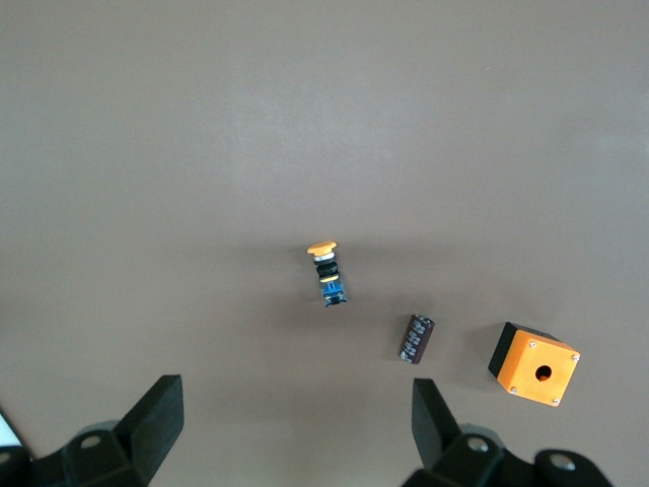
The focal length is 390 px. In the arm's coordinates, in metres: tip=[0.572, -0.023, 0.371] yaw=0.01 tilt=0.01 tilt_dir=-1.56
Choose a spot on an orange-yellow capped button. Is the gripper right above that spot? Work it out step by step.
Orange-yellow capped button: at (327, 273)
Spot straight below the gripper: (316, 258)
Offset right in the image: about 0.014 m
Offset up in the image: about -0.019 m
Image right, in the arm's axes = (cos(yaw), sin(yaw)) = (cos(0.01), sin(0.01)) = (1.000, 0.010)
Image up, in the arm's axes = (-sin(yaw), cos(yaw)) = (-0.010, 1.000)
Move = offset right * image right + offset up * image up = 0.014 * (1.000, 0.010) + (-0.019) * (-0.010, 1.000) = (0.014, -0.019) m
New position = tip + move = (0.572, -0.023) + (0.014, -0.019) = (0.586, -0.042) m
Length of the move = sqrt(0.014^2 + (-0.019)^2) = 0.024 m
Lined up (within 0.02 m)? 0.024 >= 0.02, so no
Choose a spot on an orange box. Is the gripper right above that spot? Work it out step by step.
Orange box: at (533, 363)
Spot straight below the gripper: (316, 258)
Offset right in the image: about 0.275 m
Offset up in the image: about -0.133 m
Image right, in the arm's axes = (cos(yaw), sin(yaw)) = (cos(0.01), sin(0.01)) = (1.000, 0.010)
Image up, in the arm's axes = (-sin(yaw), cos(yaw)) = (-0.010, 1.000)
Move = offset right * image right + offset up * image up = 0.275 * (1.000, 0.010) + (-0.133) * (-0.010, 1.000) = (0.276, -0.130) m
New position = tip + move = (0.572, -0.023) + (0.276, -0.130) = (0.848, -0.153) m
Length of the move = sqrt(0.276^2 + (-0.130)^2) = 0.305 m
Lined up (within 0.02 m)? 0.305 >= 0.02, so no
